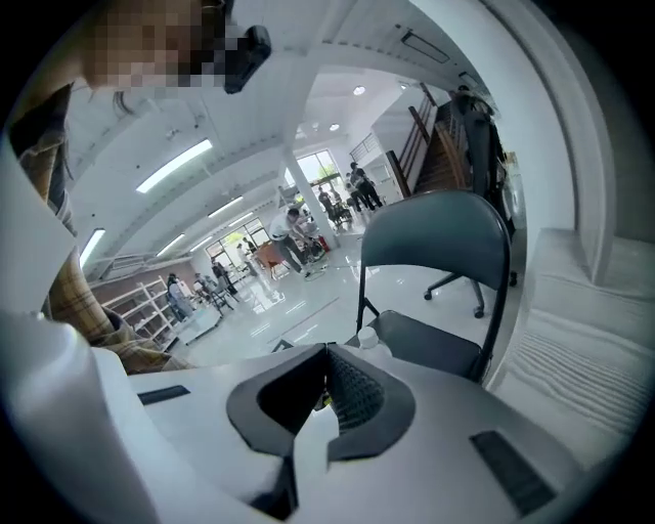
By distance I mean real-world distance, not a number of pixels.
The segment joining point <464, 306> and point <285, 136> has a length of 3.93m.
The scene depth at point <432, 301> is 1.00m.
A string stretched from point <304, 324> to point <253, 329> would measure 0.96m.
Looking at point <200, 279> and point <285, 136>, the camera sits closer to point <285, 136>.
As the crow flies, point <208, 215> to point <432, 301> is 5.01m.
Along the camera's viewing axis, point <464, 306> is 0.80m out.
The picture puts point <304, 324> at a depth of 1.58m.
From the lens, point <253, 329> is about 2.00m away.
